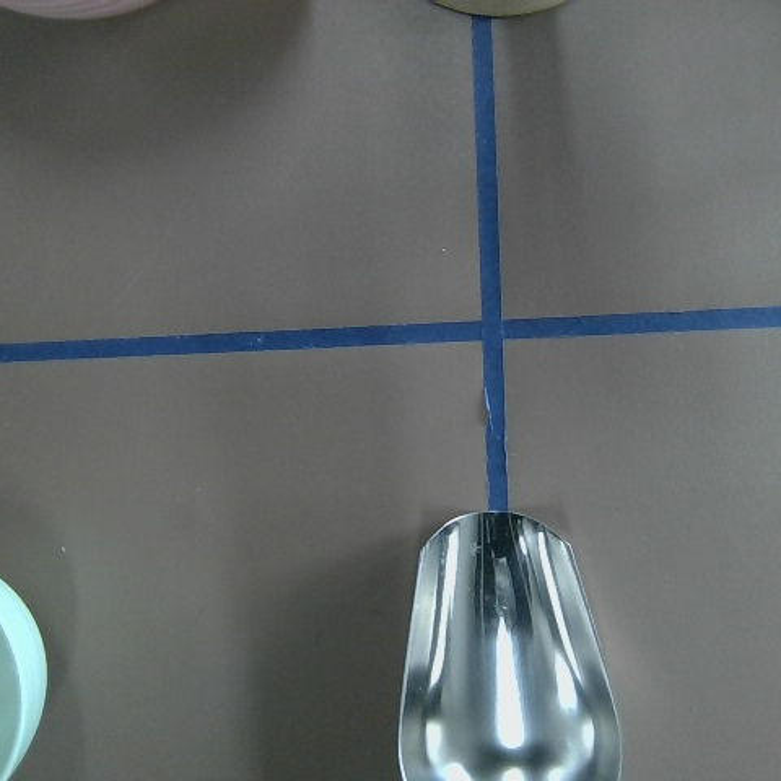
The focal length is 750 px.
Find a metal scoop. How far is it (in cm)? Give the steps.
Position in the image: (506, 687)
Edges: (409, 646), (597, 646)
Span in pixels = 597 - 409 = 188 px
True span ≈ 9.0 cm
Distance = focal length × true span / span in pixels = 750 × 9.0 / 188 = 35.9 cm
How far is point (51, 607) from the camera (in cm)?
40.3
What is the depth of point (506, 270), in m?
0.388
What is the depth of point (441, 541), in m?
0.369
